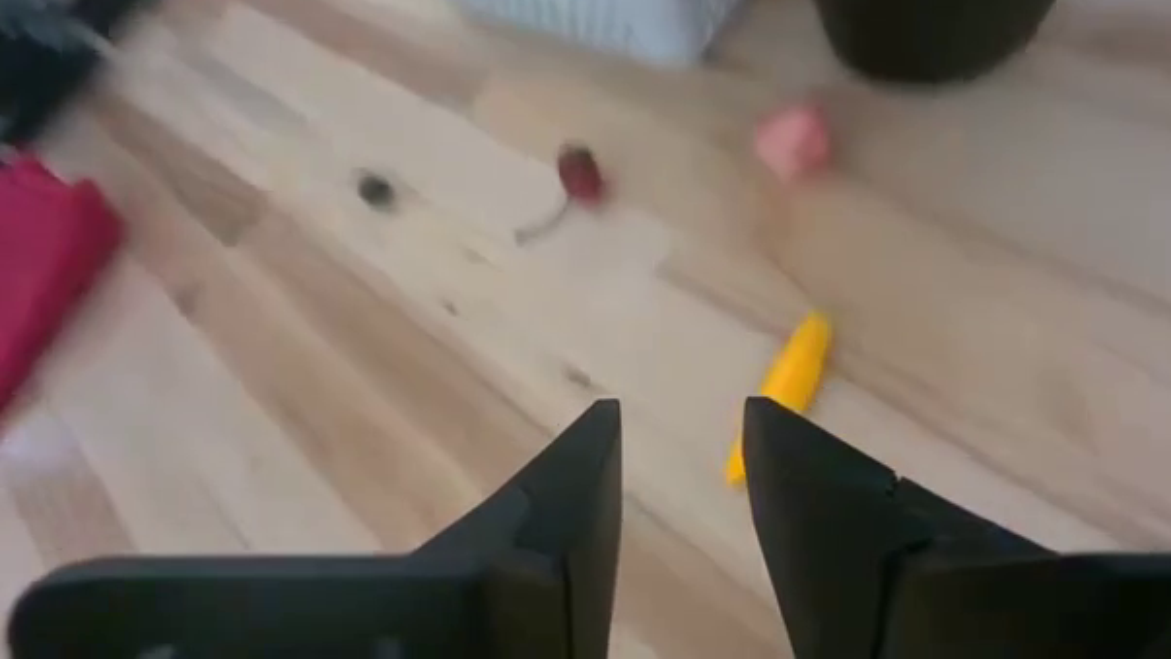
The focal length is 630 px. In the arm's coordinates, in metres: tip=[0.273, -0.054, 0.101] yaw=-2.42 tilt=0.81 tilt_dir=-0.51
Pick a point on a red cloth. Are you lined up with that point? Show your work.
Red cloth: pixel (59, 218)
Spot straight below the gripper: (771, 494)
Offset right in the picture ≈ -0.397 m
Offset up in the picture ≈ 0.165 m
Picture right, in the arm's axes = (cos(yaw), sin(yaw)) = (cos(-2.42), sin(-2.42)) = (-0.751, -0.661)
Picture up, in the arm's axes = (-sin(yaw), cos(yaw)) = (0.661, -0.751)
Move = offset right × picture right + offset up × picture up = -0.397 × (-0.751, -0.661) + 0.165 × (0.661, -0.751) = (0.407, 0.139) m
Goal = tip + move = (0.273, -0.054) + (0.407, 0.139) = (0.680, 0.085) m
Length of the move = √(0.407² + 0.139²) = 0.430 m
Lined up (within 0.02 m)? 0.430 ≥ 0.02, so no
